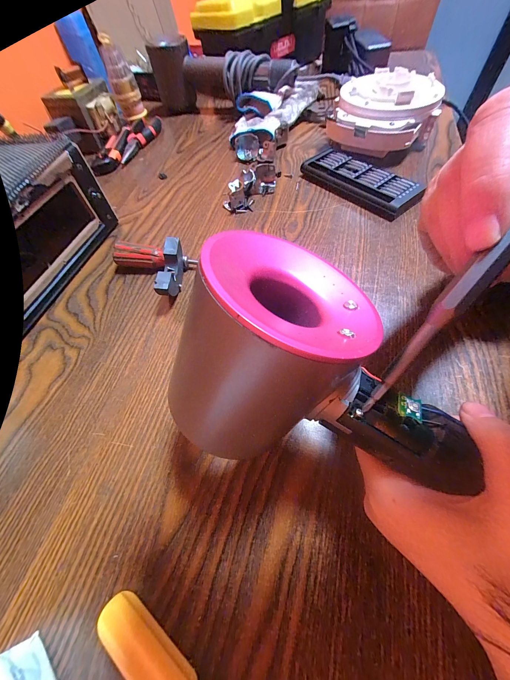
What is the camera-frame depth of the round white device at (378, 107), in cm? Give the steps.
Edge pixels: (327, 117), (438, 116)
True span across the line of sight ≈ 16.6 cm
Span in the image = √((438 - 327)² + (117 - 116)²) = 111 px
Focal length ≈ 260 px
Depth = focal length × true span / span in the image = 260 × 16.6 / 111 = 38.9 cm
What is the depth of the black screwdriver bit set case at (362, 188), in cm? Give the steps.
Edge pixels: (306, 160), (413, 206)
True span across the line of sight ≈ 15.8 cm
Span in the image = √((413 - 306)² + (206 - 160)²) = 116 px
Depth = focal length × true span / span in the image = 260 × 15.8 / 116 = 35.4 cm
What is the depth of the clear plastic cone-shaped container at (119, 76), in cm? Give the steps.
Edge pixels: (103, 32), (135, 120)
True span across the line of sight ≈ 18.0 cm
Span in the image = √((135 - 103)² + (120 - 32)²) = 94 px
Depth = focal length × true span / span in the image = 260 × 18.0 / 94 = 49.8 cm
